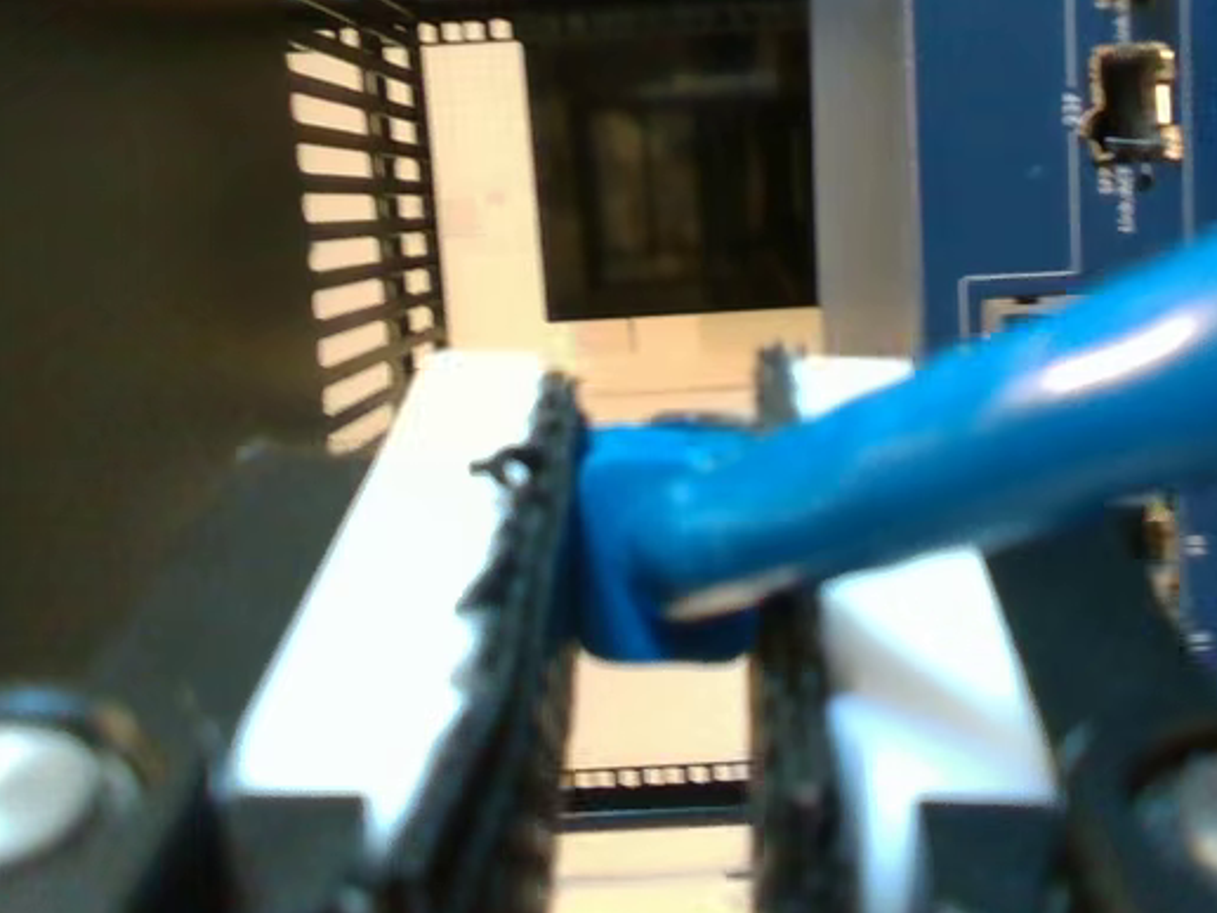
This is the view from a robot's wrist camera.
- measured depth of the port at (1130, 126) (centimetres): 19.8
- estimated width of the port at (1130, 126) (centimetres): 1.1
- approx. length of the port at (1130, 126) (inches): 0.6
